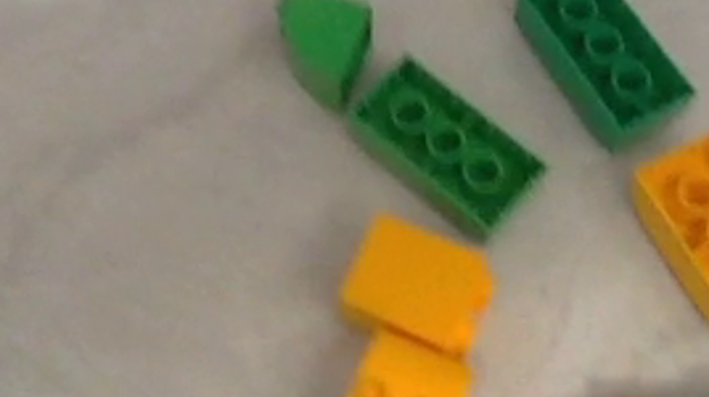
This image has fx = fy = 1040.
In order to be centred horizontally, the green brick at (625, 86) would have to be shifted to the left.
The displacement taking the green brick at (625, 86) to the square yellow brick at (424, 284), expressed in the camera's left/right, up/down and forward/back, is 8 cm to the left, 6 cm down and 4 cm back.
